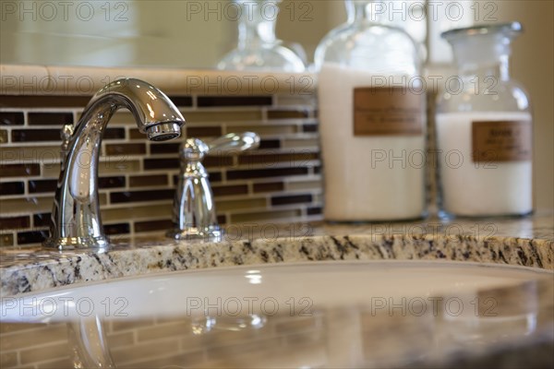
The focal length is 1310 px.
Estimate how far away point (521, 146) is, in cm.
128.7
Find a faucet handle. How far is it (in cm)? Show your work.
Position in the image: (200, 187)
Edge pixels: (182, 239), (222, 136)
Apparent size = √((222 − 182)² + (239 − 136)²) = 110 px
True size ≈ 9.8 cm
Depth = focal length × true size ÷ apparent size = 1310 × 9.8 ÷ 110 = 116.7 cm
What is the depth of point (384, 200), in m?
1.259
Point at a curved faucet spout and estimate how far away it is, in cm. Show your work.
Position in the image: (87, 152)
Edge pixels: (52, 246), (146, 82)
Apparent size = √((146 − 52)² + (246 − 82)²) = 189 px
True size ≈ 15.8 cm
Depth = focal length × true size ÷ apparent size = 1310 × 15.8 ÷ 189 = 109.5 cm
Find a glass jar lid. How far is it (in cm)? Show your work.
Position in the image: (484, 29)
Edge pixels: (440, 34), (522, 27)
Apparent size = √((522 − 440)² + (34 − 27)²) = 82 px
True size ≈ 8.0 cm
Depth = focal length × true size ÷ apparent size = 1310 × 8.0 ÷ 82 = 127.8 cm
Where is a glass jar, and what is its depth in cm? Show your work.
Position in the image: (484, 129)
Edge pixels: (482, 26), (486, 214)
Apparent size = √((486 − 482)² + (214 − 26)²) = 188 px
True size ≈ 18.6 cm
Depth = focal length × true size ÷ apparent size = 1310 × 18.6 ÷ 188 = 129.6 cm
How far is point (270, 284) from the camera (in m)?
1.121
